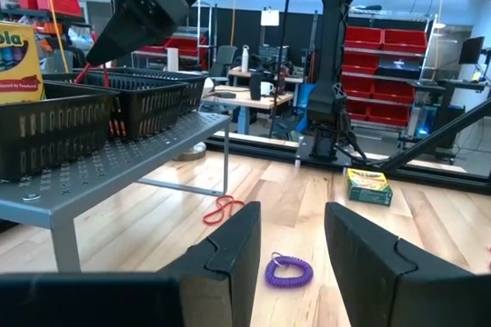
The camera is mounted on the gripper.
Which side edge of the image, left or right, would the grey stand @ (x=42, y=201) reach if pushed sideways along the longest route out?
A. left B. right
B.
If this image were projected onto a see-through screen, is the yellow-green crayon box @ (x=7, y=72) on the right or left for viewers on the projector's side?
A. left B. right
A.
If you stood in front of the camera looking at it, would the yellow-green crayon box @ (x=7, y=72) be on your left?
A. yes B. no
B.
